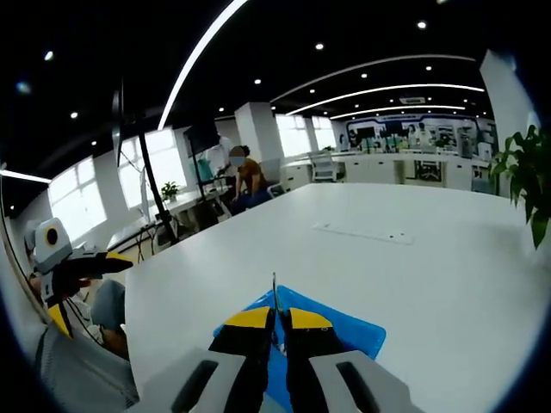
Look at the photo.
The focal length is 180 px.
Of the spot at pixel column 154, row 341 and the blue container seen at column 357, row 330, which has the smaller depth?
the blue container seen at column 357, row 330
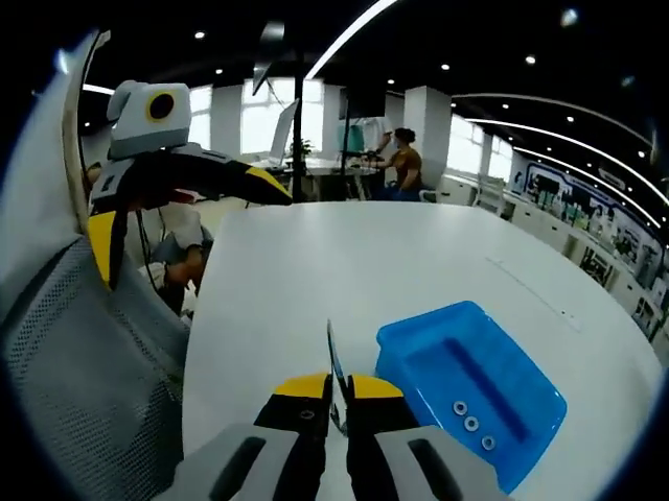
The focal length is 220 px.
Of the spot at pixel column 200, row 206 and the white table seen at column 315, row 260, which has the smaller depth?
the white table seen at column 315, row 260
